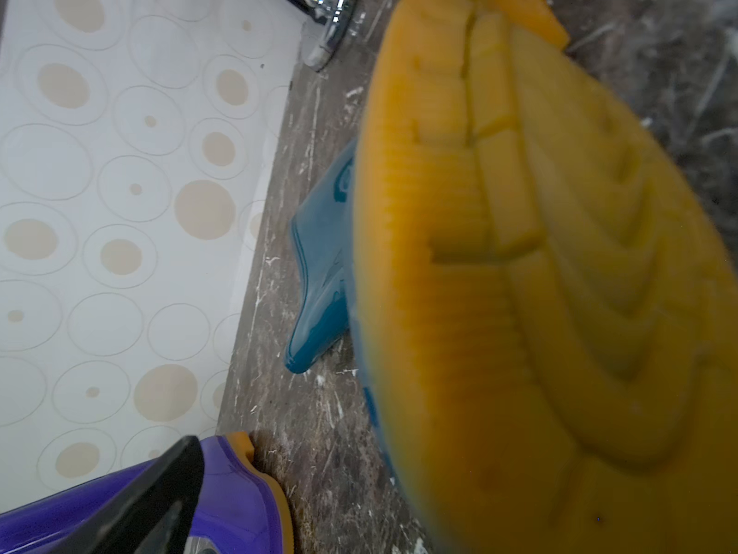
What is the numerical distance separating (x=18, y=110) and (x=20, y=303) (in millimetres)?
267

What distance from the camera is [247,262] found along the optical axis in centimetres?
63.6

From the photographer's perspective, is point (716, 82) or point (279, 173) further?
point (279, 173)

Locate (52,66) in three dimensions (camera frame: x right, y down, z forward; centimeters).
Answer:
(-47.3, -29.5, 44.5)

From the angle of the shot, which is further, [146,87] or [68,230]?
[146,87]

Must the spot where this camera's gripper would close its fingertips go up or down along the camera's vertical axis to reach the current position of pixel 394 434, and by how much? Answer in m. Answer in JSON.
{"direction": "up", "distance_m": 0.024}

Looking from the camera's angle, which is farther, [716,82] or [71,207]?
[71,207]

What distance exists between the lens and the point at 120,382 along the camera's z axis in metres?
0.54

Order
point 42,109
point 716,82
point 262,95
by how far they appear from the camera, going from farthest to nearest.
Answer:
1. point 262,95
2. point 42,109
3. point 716,82

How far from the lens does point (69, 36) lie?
1.480 ft

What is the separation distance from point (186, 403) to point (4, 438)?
250 millimetres

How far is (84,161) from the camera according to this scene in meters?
0.48

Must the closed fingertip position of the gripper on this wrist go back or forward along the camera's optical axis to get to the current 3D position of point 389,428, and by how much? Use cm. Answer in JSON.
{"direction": "back", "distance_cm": 4.0}

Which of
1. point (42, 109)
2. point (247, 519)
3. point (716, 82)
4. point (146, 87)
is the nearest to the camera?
point (716, 82)

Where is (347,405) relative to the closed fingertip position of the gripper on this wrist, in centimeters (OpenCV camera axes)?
(-1.5, 4.8, 15.9)

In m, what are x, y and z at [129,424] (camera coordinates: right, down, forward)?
(-0.440, 0.253, 0.555)

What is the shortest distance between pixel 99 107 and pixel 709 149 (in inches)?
27.40

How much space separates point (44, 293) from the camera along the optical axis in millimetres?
470

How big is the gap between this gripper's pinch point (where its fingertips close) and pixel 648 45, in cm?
18.6

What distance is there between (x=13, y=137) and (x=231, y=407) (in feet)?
1.64

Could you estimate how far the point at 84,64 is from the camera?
46.5 centimetres

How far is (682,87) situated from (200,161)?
639 millimetres

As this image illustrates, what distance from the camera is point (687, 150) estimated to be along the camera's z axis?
0.379 ft

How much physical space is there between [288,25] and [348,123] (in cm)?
44.0

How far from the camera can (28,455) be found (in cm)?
48.2

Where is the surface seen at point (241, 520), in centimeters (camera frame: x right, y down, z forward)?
(-11.5, 20.5, 27.6)

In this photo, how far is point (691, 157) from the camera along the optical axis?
0.375ft
